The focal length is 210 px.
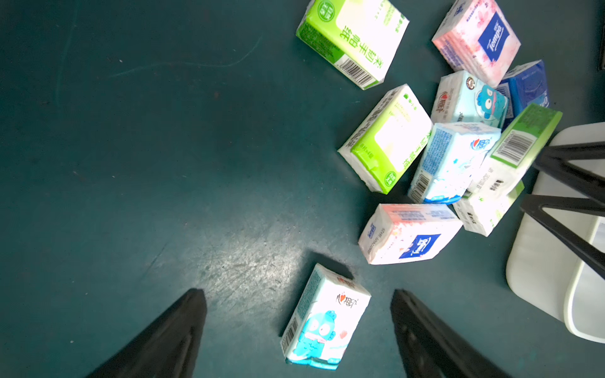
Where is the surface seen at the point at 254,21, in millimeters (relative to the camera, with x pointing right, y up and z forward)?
(-34, 113, 156)

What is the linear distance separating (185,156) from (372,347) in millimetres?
255

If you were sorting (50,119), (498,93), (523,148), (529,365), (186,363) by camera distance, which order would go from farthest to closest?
(529,365) → (498,93) → (523,148) → (50,119) → (186,363)

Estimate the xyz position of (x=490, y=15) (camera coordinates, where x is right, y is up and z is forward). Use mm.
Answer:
(168, 139, 186)

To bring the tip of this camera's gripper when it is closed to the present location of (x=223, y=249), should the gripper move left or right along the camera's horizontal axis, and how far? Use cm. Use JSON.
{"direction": "left", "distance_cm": 6.1}

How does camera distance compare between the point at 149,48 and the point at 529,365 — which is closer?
the point at 149,48

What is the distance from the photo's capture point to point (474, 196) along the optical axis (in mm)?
209

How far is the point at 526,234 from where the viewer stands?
0.250 meters

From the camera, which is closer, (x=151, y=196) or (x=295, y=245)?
(x=151, y=196)

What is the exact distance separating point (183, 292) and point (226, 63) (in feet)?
0.542

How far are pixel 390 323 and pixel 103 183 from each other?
0.932ft

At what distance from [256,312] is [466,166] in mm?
218

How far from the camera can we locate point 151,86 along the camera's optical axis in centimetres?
14.3

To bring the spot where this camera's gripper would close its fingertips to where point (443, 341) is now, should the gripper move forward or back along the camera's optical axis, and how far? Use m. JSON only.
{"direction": "back", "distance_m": 0.029}

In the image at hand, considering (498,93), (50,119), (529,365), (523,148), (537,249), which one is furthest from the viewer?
(529,365)

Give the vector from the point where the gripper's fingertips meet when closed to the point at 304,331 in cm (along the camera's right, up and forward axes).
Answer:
(0.3, -6.1, 7.6)

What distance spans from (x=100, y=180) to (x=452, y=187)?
277mm

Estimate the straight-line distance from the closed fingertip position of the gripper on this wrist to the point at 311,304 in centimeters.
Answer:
8.9

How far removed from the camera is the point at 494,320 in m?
0.283

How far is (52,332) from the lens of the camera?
0.142m

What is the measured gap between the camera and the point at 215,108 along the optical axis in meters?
0.156

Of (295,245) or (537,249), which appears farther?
(537,249)

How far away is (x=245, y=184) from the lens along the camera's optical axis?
168mm

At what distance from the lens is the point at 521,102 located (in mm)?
211

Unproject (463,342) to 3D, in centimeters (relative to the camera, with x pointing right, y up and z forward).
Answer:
(5.1, -4.6, 6.6)

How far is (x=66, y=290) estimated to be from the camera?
14.2 cm

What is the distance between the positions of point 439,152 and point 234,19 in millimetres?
188
